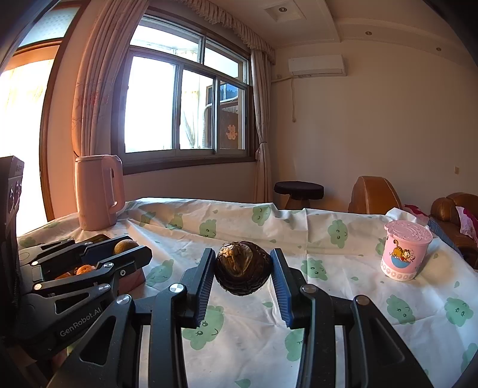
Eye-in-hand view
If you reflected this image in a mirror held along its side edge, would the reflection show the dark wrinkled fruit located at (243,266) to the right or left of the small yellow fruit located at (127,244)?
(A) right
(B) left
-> B
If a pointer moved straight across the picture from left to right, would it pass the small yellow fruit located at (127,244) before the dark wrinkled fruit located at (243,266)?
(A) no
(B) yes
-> B
